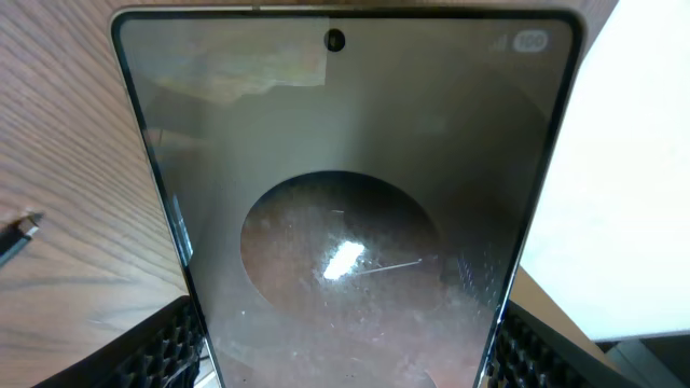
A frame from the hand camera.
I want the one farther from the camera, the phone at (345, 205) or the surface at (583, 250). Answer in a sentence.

In this photo, of the phone at (345, 205) and the surface at (583, 250), the more distant one is the surface at (583, 250).

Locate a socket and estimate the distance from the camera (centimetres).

I can't tell, because I don't see any socket.

